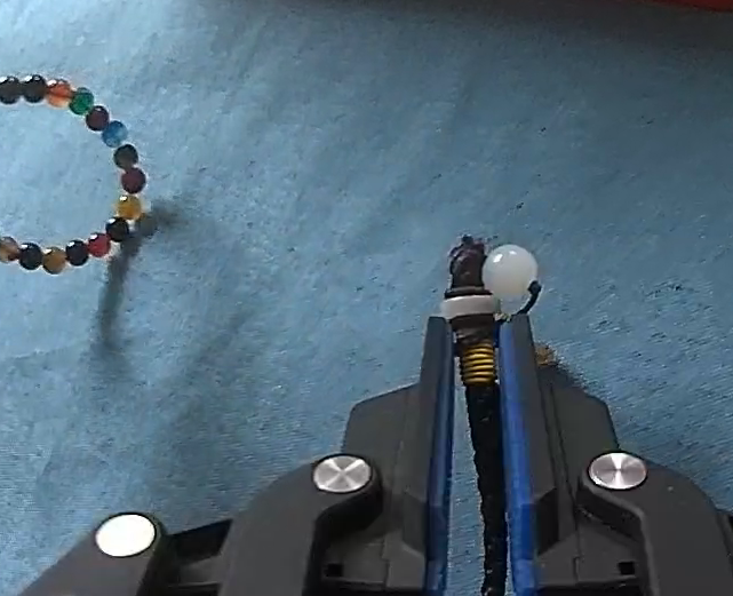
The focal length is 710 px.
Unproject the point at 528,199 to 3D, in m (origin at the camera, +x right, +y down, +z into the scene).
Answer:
(0.040, -0.024, 0.171)

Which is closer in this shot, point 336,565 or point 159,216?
point 336,565

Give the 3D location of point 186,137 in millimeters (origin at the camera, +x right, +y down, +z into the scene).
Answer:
(-59, -50, 220)

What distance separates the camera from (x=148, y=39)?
245mm

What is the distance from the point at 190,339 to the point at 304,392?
39mm

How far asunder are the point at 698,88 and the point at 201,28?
17.0 centimetres

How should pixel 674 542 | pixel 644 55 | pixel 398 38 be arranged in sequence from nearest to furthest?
pixel 674 542 → pixel 644 55 → pixel 398 38

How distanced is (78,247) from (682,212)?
0.175 meters

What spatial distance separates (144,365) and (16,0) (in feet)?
0.714

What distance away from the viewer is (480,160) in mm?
179

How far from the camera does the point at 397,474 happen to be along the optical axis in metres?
0.090

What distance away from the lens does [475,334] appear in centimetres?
12.2

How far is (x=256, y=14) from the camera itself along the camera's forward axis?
0.228 meters

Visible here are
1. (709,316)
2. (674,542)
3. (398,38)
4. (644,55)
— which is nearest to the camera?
(674,542)

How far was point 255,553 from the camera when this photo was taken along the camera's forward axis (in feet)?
0.242

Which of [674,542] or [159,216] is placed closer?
[674,542]

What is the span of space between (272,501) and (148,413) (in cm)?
12.0

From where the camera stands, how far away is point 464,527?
152 millimetres

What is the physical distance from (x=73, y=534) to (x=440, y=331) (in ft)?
0.449

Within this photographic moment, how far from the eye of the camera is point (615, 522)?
0.077 metres

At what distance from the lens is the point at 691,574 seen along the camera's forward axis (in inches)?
2.51

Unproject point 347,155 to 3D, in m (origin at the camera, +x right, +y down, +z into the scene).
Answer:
(-0.006, -0.040, 0.195)

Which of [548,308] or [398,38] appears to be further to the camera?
[398,38]
